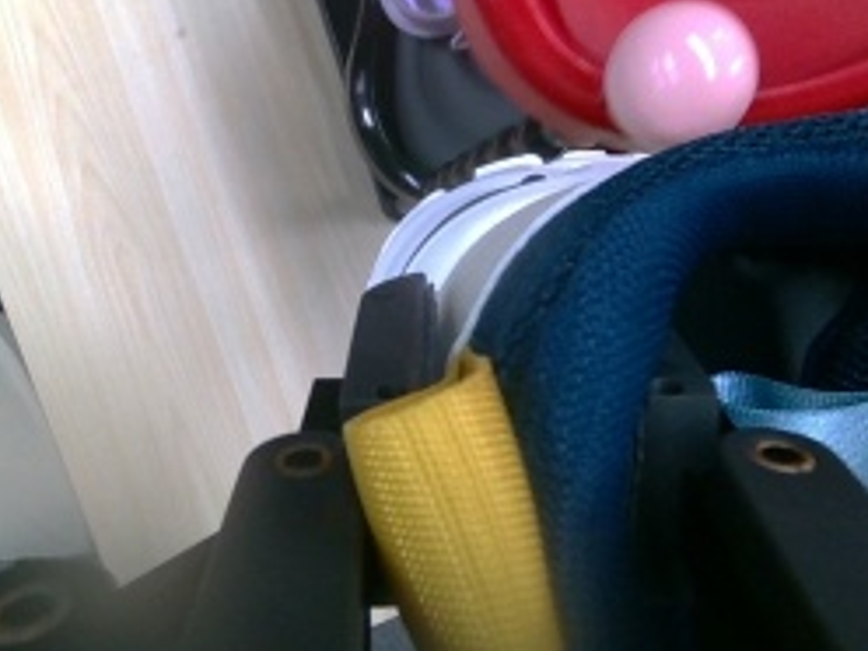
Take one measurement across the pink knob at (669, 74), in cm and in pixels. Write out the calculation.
Physical span ≈ 3.1 cm
Opposite edges: (606, 93), (754, 49)
Apparent span = √((754 − 606)² + (93 − 49)²) = 154 px
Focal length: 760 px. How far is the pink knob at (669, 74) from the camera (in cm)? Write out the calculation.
Depth = focal length × physical span / apparent span = 760 × 3.1 / 154 = 15.3 cm
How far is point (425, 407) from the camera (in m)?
0.07
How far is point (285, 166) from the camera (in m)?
0.48
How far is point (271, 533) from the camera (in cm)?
6.6
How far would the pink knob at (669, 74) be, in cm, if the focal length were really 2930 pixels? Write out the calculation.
Depth = focal length × physical span / apparent span = 2930 × 3.1 / 154 = 59.0 cm
